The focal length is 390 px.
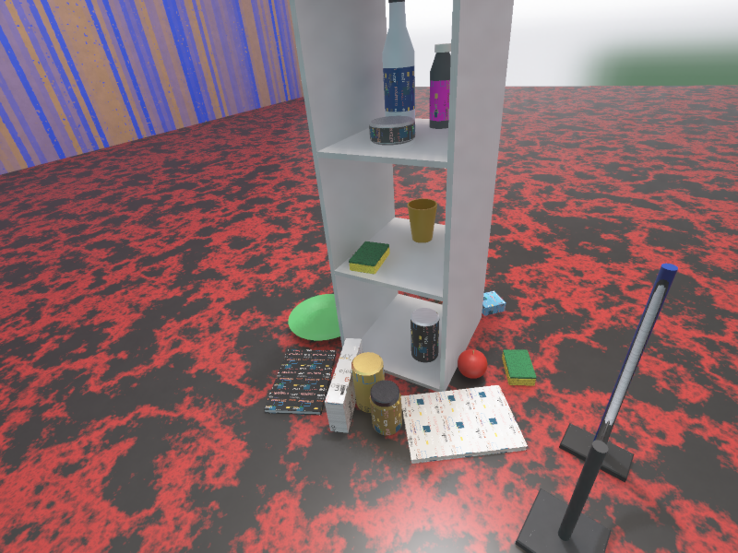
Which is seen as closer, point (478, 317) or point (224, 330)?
point (478, 317)

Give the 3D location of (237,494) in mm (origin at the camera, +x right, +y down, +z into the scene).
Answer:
(-240, 398, 704)

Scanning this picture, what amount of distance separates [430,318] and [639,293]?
678mm

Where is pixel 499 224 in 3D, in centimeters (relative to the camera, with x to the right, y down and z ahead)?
(52.2, -20.8, 154.3)

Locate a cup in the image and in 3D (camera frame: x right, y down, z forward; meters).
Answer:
(422,218), at (0.119, -0.129, 0.866)

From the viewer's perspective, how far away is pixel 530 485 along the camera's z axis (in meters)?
0.678

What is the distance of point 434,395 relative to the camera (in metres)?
0.841

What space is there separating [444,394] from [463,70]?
24.62 inches

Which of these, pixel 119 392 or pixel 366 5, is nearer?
pixel 366 5

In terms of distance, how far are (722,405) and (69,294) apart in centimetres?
185.3

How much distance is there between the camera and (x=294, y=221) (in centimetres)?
172.0

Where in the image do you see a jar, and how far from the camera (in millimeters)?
[386, 407], 735 millimeters

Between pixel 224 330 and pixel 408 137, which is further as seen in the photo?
pixel 224 330

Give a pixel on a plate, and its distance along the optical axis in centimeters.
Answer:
[315, 318], 111.6 centimeters

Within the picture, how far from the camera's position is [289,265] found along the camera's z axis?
54.78 inches

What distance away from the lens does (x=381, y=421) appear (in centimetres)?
75.5

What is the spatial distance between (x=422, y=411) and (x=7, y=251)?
6.380ft

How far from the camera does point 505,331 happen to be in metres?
1.015

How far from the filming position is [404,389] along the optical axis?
87.8 cm

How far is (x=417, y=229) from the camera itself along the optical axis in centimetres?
88.8

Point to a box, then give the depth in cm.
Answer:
(493, 303), 107.0 cm
